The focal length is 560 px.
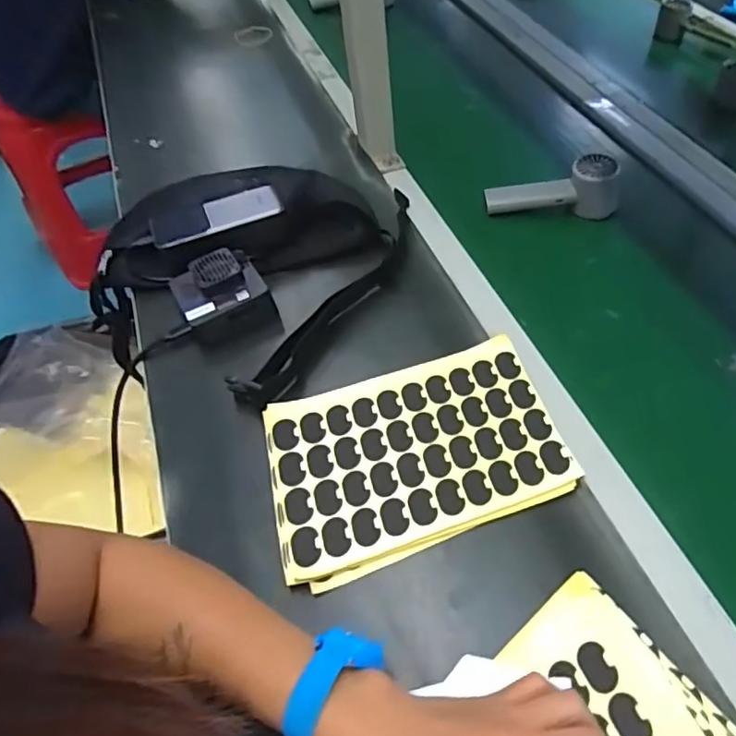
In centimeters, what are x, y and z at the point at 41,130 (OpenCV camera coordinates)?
(-74.8, -57.0, 147.5)

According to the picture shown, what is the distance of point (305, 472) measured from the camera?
1.541 ft

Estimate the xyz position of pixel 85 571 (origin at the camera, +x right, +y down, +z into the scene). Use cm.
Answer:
(-15.5, 11.5, 36.8)

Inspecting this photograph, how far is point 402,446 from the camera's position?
0.469 meters

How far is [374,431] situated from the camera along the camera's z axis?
1.574 feet

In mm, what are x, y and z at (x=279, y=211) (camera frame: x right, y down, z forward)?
(-87, -167, 613)

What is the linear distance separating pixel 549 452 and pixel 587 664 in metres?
0.149

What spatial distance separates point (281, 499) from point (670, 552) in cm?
30.0

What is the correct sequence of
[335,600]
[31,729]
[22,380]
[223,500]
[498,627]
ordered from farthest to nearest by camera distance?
[22,380]
[223,500]
[335,600]
[498,627]
[31,729]

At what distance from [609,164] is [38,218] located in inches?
64.53

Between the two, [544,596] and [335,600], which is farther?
[335,600]

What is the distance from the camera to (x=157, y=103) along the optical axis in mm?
1148

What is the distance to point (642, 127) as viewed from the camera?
0.703 m

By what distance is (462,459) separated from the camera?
0.452 metres

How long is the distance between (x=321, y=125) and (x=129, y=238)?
364 millimetres

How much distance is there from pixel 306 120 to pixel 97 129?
0.766m

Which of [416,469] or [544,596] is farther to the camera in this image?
[416,469]

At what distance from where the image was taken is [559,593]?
0.376 metres

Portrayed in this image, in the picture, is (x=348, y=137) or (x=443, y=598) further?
(x=348, y=137)

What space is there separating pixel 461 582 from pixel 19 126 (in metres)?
1.583

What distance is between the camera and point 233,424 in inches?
20.85

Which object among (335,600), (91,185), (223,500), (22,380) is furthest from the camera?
(91,185)

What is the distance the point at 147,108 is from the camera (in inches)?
45.12
